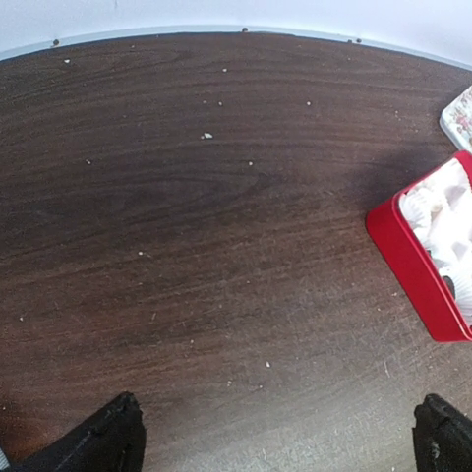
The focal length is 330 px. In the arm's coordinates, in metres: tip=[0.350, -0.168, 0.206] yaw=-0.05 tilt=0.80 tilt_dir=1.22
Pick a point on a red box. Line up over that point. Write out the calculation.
Red box: at (406, 256)
Where the gripper would land: (213, 375)
Gap right in the image ≈ 0.184 m
Gap up in the image ≈ 0.114 m
Image right, in the arm's axes = (cos(yaw), sin(yaw)) = (cos(-0.05), sin(-0.05)) = (0.999, -0.050)
Image up, in the arm's axes = (-sin(yaw), cos(yaw)) = (0.050, 0.999)
Move = gap right × image right + gap up × image up = 0.184 × (0.999, -0.050) + 0.114 × (0.050, 0.999) = (0.190, 0.105) m
Goal = tip + move = (0.350, -0.168) + (0.190, 0.105) = (0.540, -0.063) m
Length of the move = √(0.190² + 0.105²) = 0.217 m
Lined up to begin with (within 0.02 m)? 0.217 ≥ 0.02, so no
